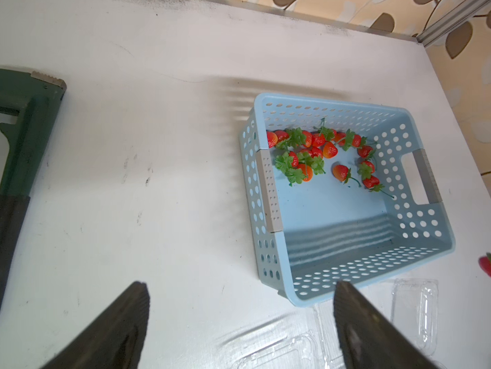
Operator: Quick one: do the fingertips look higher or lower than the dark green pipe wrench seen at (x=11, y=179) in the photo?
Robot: lower
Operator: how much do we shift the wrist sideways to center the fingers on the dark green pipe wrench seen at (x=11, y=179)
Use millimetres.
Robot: 210 millimetres to the left
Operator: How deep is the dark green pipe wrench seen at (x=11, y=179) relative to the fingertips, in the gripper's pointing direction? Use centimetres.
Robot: about 12 centimetres
